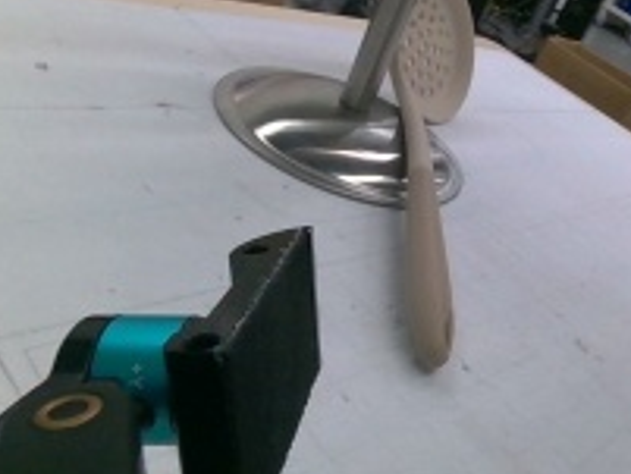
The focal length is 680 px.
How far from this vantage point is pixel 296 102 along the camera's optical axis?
1.272ft

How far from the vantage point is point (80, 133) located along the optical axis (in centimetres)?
30.8

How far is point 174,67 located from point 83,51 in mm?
46

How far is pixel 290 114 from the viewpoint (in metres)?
0.375

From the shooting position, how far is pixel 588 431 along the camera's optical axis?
0.250 metres

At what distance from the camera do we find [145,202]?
0.282 metres

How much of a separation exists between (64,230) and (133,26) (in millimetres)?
210

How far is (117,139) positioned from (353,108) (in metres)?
0.135

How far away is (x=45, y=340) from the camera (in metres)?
0.210

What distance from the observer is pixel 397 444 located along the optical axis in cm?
21.6

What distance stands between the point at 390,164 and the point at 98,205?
156mm

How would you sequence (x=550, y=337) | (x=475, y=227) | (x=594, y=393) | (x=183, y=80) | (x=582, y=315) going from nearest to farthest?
(x=594, y=393), (x=550, y=337), (x=582, y=315), (x=475, y=227), (x=183, y=80)

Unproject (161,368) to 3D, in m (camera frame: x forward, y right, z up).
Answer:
(0.078, -0.016, -0.014)

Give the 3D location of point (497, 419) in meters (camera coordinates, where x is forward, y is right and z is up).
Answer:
(0.240, 0.066, -0.066)

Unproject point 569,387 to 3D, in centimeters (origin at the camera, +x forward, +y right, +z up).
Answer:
(26.9, 10.5, -6.3)

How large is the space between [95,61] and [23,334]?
0.648ft

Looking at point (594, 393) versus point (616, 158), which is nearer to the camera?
point (594, 393)

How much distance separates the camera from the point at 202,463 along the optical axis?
0.241 ft

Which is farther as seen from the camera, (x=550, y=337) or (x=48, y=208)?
(x=550, y=337)

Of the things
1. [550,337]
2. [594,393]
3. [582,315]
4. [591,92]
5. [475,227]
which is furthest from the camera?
[591,92]

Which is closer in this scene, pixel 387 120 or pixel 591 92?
pixel 387 120

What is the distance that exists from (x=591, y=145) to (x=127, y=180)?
0.427 m

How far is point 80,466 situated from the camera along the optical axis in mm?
60
